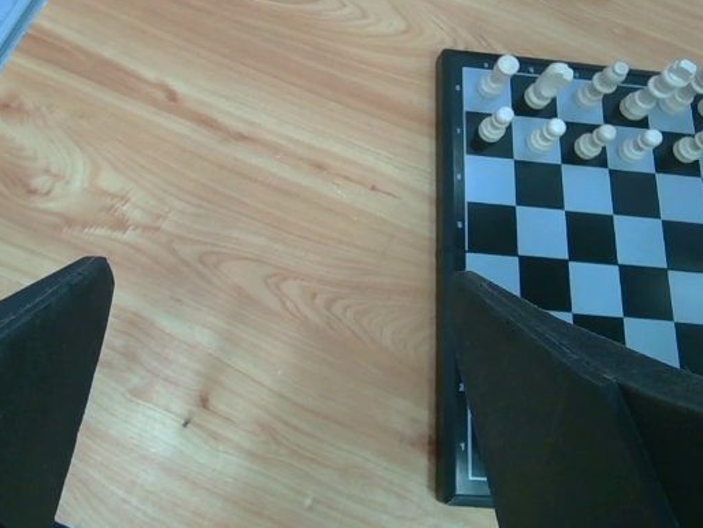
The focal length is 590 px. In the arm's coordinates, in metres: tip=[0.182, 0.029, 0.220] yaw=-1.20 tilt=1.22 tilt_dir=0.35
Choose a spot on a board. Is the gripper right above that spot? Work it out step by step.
Board: pixel (662, 248)
Spot straight below the gripper: (258, 359)
Offset right in the image ≈ 0.249 m
Offset up in the image ≈ 0.073 m
Image right, in the arm's axes = (cos(yaw), sin(yaw)) = (cos(-1.20), sin(-1.20)) = (0.362, -0.932)
Image up, in the arm's axes = (-sin(yaw), cos(yaw)) = (0.932, 0.362)
Move = offset right × image right + offset up × image up = 0.249 × (0.362, -0.932) + 0.073 × (0.932, 0.362) = (0.158, -0.206) m
Target = tip + move = (0.182, 0.029) + (0.158, -0.206) = (0.340, -0.177) m
Length of the move = √(0.158² + (-0.206)²) = 0.260 m
Lined up (within 0.02 m)? 0.260 ≥ 0.02, so no
